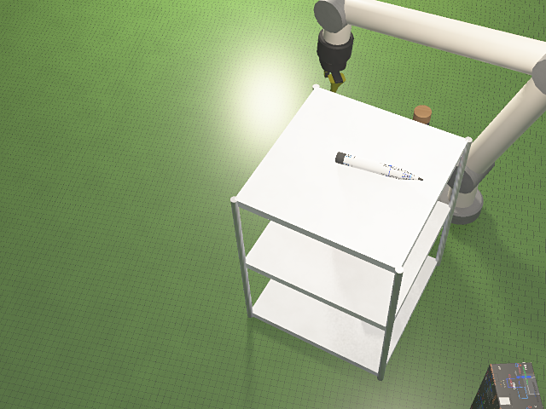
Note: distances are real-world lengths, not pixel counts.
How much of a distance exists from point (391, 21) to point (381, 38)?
0.57 m

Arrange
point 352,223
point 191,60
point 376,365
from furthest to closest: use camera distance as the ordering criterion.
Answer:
point 191,60, point 376,365, point 352,223

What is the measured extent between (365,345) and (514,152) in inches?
22.64

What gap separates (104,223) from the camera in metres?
1.52

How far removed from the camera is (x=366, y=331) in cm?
133.2

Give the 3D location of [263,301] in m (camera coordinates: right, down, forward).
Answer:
(-0.018, 0.182, 1.378)

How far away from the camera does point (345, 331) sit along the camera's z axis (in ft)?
4.37

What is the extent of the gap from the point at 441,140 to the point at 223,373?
0.56 metres

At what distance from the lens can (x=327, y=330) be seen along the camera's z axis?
1.34m

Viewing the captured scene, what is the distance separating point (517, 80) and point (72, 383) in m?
1.18

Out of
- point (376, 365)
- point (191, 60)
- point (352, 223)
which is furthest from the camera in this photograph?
point (191, 60)

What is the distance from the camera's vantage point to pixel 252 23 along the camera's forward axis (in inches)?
74.28

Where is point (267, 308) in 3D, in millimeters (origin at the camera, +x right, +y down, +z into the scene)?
(-10, 195, 1368)

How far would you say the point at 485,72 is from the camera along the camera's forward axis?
5.712 ft

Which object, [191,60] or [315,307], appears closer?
[315,307]

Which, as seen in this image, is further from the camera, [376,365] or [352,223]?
[376,365]

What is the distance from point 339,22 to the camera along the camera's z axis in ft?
4.41

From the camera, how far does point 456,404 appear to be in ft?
4.13

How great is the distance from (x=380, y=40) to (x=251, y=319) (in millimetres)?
828

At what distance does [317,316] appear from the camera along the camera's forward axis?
135.4 centimetres

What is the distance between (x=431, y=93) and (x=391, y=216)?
2.390 feet

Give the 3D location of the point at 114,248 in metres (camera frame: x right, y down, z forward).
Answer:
(-0.321, 0.089, 1.483)

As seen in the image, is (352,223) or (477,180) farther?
(477,180)
